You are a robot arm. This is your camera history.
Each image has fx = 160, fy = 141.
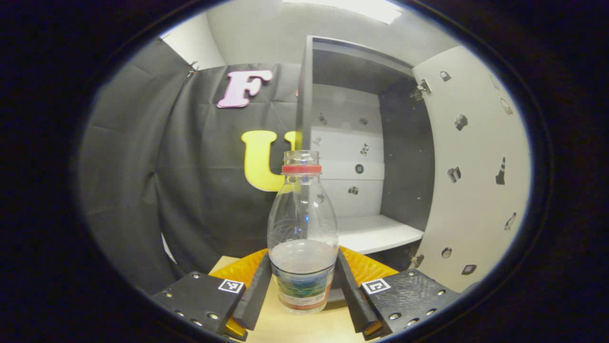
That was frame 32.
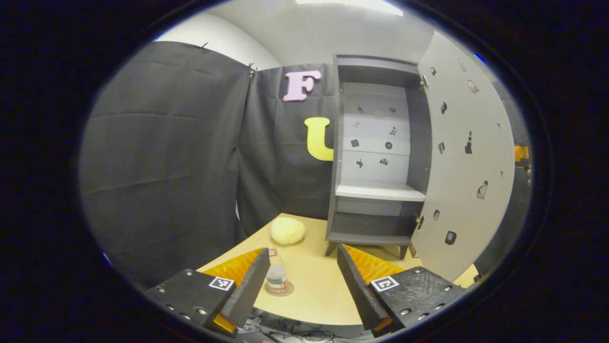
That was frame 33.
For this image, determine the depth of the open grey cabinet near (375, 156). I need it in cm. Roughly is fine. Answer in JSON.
{"result_cm": 73}
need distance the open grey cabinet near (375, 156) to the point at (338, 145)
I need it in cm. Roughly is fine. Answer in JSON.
{"result_cm": 33}
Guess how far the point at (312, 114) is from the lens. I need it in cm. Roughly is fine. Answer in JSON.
{"result_cm": 100}
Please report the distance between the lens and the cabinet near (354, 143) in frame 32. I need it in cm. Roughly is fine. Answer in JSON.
{"result_cm": 59}
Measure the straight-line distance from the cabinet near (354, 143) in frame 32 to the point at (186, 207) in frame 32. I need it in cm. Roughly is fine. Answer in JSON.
{"result_cm": 88}
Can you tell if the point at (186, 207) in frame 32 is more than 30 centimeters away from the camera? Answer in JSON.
{"result": true}
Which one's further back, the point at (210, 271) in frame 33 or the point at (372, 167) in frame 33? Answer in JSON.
{"result": "point at (372, 167) in frame 33"}
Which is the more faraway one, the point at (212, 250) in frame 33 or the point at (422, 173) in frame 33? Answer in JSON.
{"result": "point at (212, 250) in frame 33"}
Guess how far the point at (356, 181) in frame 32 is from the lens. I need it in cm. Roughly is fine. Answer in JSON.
{"result_cm": 58}
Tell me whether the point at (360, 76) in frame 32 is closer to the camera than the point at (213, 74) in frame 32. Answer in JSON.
{"result": true}
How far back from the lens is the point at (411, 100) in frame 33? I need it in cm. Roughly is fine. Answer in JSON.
{"result_cm": 57}
